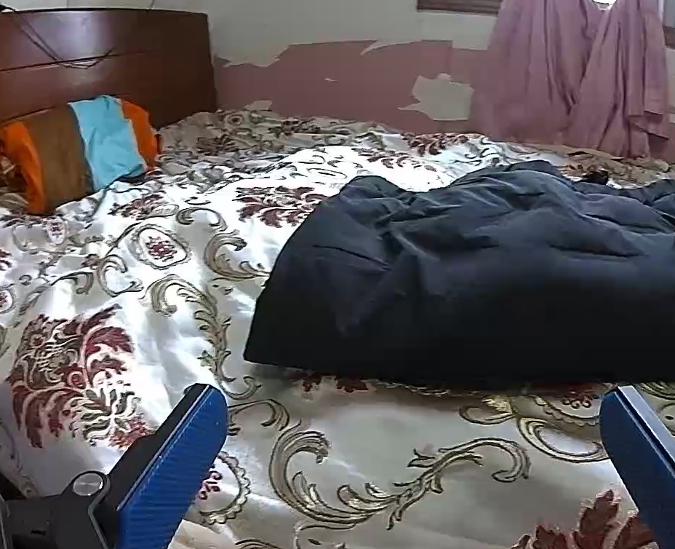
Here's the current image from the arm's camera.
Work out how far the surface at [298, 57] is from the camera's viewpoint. Approximately 5.2ft.
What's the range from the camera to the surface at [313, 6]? Approximately 4.9ft.
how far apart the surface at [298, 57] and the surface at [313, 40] Approximately 0.3ft.
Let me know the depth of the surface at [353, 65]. Approximately 5.0ft.
